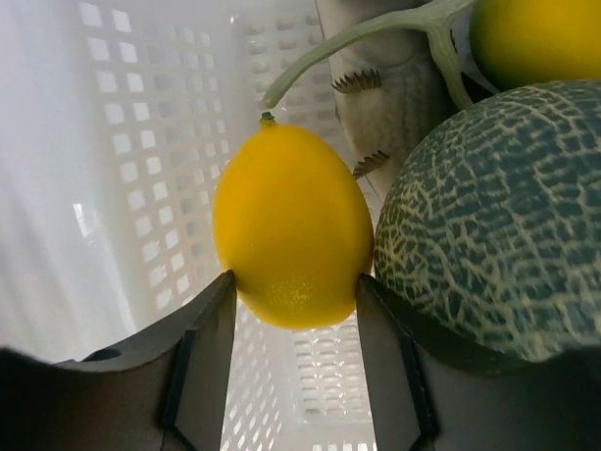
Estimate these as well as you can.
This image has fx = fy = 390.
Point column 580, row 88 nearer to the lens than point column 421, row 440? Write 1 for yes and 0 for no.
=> 0
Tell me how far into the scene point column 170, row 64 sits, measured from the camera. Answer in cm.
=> 16.2 cm
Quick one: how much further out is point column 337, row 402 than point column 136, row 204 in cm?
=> 12.4 cm
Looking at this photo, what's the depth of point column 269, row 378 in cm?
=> 25.5 cm
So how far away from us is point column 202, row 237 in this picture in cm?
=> 18.5 cm
